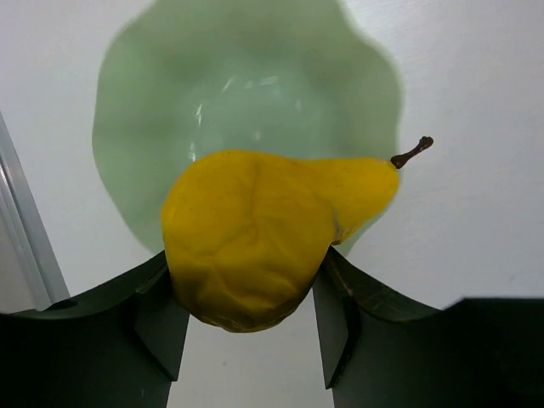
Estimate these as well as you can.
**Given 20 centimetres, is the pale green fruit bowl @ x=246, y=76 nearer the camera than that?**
no

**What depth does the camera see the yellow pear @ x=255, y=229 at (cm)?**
9.6

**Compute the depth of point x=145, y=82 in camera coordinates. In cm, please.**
24.7

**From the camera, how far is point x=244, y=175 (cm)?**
10.3

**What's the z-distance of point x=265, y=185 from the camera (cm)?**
10.3

